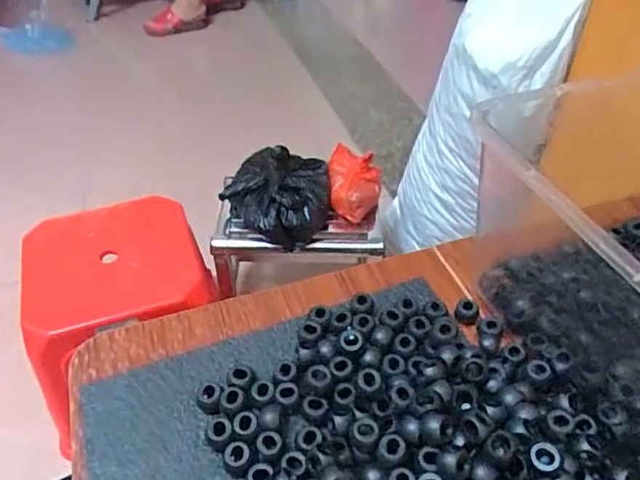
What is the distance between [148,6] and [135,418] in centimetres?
272.3

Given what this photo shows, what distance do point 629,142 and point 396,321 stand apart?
471 mm

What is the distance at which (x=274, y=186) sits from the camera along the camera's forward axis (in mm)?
917

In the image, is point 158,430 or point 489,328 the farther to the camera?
point 489,328

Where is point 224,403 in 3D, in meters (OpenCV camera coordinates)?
(-0.057, 0.098, 0.327)

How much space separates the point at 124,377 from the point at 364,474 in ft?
0.55

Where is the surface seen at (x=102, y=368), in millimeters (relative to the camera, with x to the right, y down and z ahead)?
(-146, 86, 366)

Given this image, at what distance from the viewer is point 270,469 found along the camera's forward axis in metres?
0.30

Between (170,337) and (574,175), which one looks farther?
(574,175)

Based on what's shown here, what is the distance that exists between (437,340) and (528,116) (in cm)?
43.1

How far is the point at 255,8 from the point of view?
2362 mm

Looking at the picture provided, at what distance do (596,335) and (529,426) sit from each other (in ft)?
0.35

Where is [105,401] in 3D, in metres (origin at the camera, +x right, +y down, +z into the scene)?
(-0.135, 0.102, 0.343)

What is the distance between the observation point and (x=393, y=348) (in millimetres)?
355

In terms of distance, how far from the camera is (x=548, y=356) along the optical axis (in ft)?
1.15

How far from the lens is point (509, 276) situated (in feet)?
1.31

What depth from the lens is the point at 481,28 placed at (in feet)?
2.70

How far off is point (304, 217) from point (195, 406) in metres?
0.60

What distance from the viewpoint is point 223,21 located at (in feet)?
7.40

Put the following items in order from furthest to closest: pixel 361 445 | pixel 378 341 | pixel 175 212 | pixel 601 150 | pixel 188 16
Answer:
pixel 188 16 → pixel 175 212 → pixel 601 150 → pixel 378 341 → pixel 361 445

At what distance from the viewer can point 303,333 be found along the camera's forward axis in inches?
14.31

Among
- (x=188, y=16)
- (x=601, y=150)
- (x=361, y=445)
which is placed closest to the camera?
(x=361, y=445)

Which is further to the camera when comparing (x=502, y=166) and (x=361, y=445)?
(x=502, y=166)
